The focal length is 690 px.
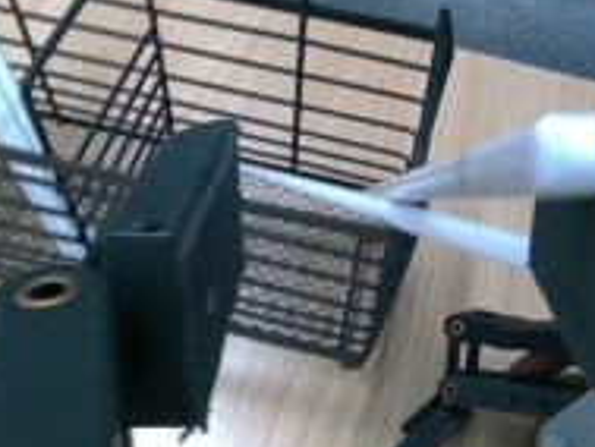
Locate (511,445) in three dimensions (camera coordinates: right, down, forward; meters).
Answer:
(0.089, 0.091, 0.280)

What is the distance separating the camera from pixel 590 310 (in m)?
0.089

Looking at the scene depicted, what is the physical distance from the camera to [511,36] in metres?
1.249

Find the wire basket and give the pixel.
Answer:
(155, 108)

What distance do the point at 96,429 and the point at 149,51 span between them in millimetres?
349

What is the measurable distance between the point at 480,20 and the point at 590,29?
0.215 meters

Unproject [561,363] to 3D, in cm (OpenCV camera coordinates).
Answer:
(9.0, 4.8, 22.9)

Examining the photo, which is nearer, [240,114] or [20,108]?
[20,108]

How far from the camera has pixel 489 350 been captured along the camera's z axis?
0.300 metres

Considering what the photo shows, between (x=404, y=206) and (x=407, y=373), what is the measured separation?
141mm

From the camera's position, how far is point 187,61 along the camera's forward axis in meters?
0.377

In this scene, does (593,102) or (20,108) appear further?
(593,102)

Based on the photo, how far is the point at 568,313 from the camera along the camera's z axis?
0.096 metres

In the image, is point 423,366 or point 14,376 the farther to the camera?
point 423,366

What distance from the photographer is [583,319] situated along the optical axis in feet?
0.298

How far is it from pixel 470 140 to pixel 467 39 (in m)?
0.964

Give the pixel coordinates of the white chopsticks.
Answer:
(498, 177)

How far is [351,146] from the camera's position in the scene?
13.57 inches

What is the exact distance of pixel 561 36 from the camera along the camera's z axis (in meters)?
1.250
